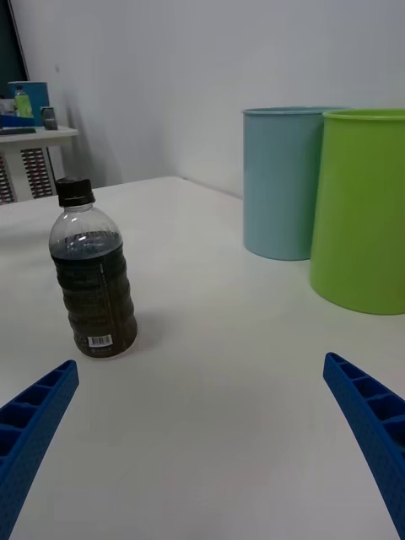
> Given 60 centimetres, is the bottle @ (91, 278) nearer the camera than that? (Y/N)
Y
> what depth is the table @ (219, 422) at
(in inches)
Close to 11.0 inches.
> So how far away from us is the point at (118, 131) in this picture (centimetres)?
I'd say 144.0 centimetres.
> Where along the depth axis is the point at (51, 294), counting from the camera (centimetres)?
47.3 centimetres from the camera.
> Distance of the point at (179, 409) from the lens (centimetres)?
Around 29.1 centimetres.
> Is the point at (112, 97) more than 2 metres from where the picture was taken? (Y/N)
N
